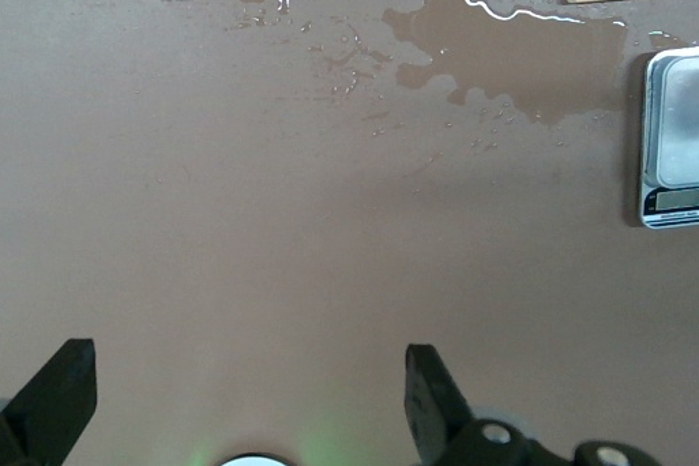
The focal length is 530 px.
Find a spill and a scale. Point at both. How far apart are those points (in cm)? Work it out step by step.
Spill: pixel (551, 64), depth ≈ 58.4 cm
Scale: pixel (679, 130), depth ≈ 56.4 cm
Offset in the image plane ≈ 14.9 cm
Depth offset = 58.4 − 56.4 = 2.0 cm
Distance = √(offset in the image plane² + depth offset²) = √(14.9² + 2.0²) = 15.0 cm
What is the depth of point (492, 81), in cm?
58.8
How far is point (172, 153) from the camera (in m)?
0.607
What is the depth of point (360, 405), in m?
0.688
